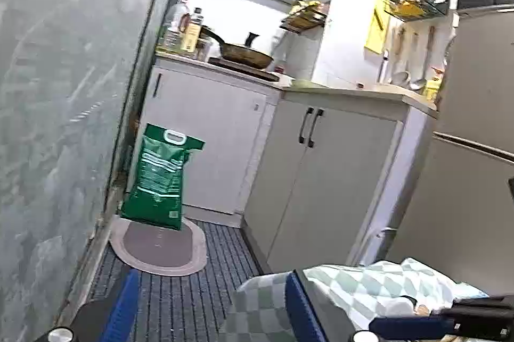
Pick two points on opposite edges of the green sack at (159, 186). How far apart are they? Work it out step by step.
Physical span ≈ 41.5 cm
Edge pixels: (150, 223), (175, 131)
Span in pixels = sqrt((175 - 150)^2 + (223 - 131)^2) = 95 px
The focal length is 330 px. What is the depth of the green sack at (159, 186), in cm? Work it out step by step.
Depth = focal length * physical span / span in pixels = 330 * 41.5 / 95 = 144.2 cm
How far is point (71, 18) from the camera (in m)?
0.301
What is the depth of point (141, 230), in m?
1.301
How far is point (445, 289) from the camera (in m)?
0.325
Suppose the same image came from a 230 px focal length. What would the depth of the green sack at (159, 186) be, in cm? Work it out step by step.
Depth = focal length * physical span / span in pixels = 230 * 41.5 / 95 = 100.5 cm
